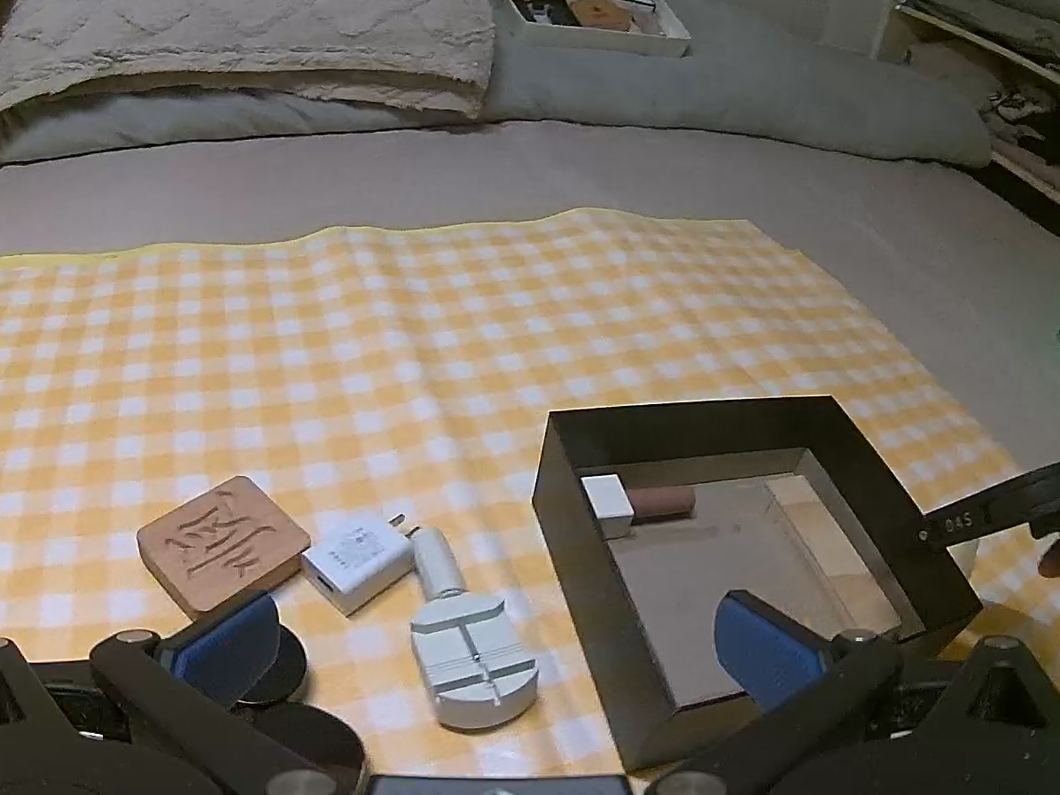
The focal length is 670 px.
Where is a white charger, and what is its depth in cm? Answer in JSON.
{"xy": [356, 561], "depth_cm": 31.5}
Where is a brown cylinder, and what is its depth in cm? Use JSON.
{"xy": [660, 504], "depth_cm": 37.5}
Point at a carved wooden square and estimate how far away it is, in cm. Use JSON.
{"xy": [220, 543], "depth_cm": 31.1}
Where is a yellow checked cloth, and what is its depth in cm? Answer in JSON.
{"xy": [321, 343], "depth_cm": 47.4}
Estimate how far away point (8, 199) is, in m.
0.574
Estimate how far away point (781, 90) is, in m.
0.997
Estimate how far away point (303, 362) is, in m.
0.457
